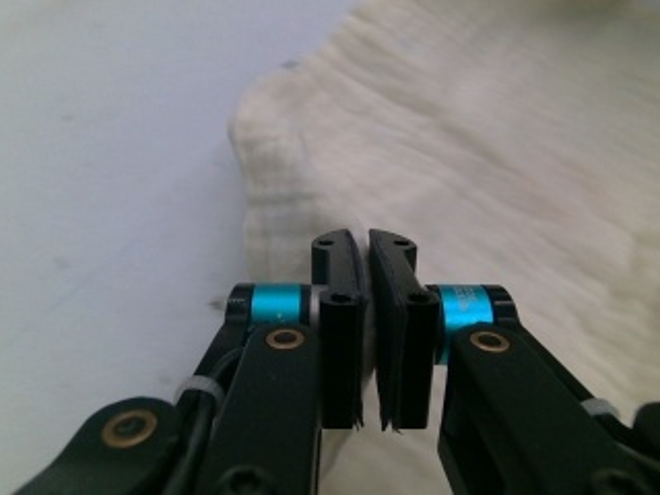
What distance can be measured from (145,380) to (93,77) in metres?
0.14

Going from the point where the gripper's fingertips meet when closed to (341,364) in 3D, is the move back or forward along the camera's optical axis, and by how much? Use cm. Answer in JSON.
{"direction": "back", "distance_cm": 3.7}

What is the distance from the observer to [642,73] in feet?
0.67

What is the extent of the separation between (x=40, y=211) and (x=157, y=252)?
1.98 inches

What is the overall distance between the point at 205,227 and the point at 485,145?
114 millimetres

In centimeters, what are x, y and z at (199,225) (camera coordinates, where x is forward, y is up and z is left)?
(15.8, 0.8, 4.7)

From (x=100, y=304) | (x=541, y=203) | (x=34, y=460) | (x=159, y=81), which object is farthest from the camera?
(x=159, y=81)

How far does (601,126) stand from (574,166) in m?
0.03

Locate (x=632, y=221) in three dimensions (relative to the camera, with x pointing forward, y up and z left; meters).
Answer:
(0.163, 0.009, -0.108)

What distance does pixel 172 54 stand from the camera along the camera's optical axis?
205 millimetres

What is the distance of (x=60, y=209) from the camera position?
16.1 cm

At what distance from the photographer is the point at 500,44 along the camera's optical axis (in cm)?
21.2

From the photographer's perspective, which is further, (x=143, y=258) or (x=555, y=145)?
(x=555, y=145)

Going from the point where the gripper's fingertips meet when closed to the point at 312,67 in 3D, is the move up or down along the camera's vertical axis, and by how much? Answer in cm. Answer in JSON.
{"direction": "up", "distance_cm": 8.6}

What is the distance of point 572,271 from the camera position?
0.15 meters

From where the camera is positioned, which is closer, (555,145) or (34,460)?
(34,460)

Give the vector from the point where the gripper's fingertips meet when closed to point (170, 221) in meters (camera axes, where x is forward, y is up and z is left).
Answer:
(0.045, 0.017, 0.063)

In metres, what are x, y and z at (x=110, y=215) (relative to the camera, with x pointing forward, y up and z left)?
(0.160, 0.012, 0.080)

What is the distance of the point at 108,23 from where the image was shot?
21.7 cm

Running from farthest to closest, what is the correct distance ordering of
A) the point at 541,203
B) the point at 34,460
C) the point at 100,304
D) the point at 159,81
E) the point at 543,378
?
the point at 159,81 → the point at 541,203 → the point at 100,304 → the point at 34,460 → the point at 543,378

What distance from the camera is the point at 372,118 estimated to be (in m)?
0.18

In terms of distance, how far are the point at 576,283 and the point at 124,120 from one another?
183mm

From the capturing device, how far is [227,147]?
0.581 feet

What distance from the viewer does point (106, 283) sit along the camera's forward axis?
146 millimetres

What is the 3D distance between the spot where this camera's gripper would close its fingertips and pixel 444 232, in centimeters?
5.8

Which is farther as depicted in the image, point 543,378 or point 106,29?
point 106,29

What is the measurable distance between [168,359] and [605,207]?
0.16 metres
